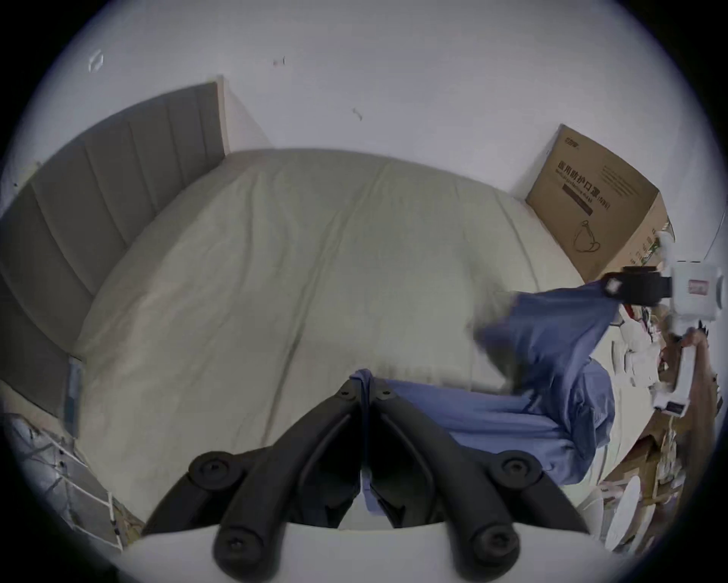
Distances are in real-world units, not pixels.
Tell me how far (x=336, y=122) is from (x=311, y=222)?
1.943 feet

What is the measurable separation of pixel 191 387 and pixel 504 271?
2.060ft

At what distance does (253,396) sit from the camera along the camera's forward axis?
22.3 cm

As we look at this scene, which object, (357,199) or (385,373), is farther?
(357,199)

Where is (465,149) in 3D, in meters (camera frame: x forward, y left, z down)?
(0.739, -0.437, -0.620)

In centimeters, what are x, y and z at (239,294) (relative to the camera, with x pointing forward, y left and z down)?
(30.6, 19.8, 0.3)

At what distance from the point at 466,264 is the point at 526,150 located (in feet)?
2.794

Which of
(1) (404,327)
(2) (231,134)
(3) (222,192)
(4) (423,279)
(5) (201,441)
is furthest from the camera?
(2) (231,134)

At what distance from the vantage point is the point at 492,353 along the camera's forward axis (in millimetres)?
303

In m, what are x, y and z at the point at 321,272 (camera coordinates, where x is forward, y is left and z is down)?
(0.355, 0.071, -0.033)

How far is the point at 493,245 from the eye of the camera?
0.500 m

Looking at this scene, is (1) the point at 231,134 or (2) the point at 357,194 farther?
(1) the point at 231,134

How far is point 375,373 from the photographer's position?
0.266 meters

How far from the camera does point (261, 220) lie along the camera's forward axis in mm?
424

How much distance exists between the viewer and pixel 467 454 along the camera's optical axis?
50mm

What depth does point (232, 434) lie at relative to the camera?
189 millimetres

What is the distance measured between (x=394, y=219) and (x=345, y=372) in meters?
0.365

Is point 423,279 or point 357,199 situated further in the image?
point 357,199

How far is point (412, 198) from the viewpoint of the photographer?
57.4 cm

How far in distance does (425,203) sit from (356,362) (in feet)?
1.608

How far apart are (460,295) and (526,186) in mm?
976

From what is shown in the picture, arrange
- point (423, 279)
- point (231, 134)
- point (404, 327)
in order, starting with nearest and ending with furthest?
1. point (404, 327)
2. point (423, 279)
3. point (231, 134)

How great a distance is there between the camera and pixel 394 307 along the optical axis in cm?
33.3
